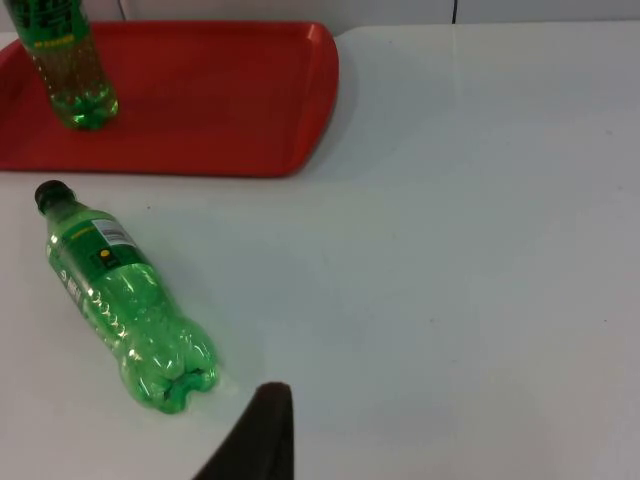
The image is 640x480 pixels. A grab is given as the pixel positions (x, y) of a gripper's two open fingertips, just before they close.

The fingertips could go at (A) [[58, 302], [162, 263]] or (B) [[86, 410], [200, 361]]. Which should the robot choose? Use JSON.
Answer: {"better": "A", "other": "finger_hits_object"}

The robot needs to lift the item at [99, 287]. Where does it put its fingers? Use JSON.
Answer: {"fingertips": [[57, 305], [155, 251]]}

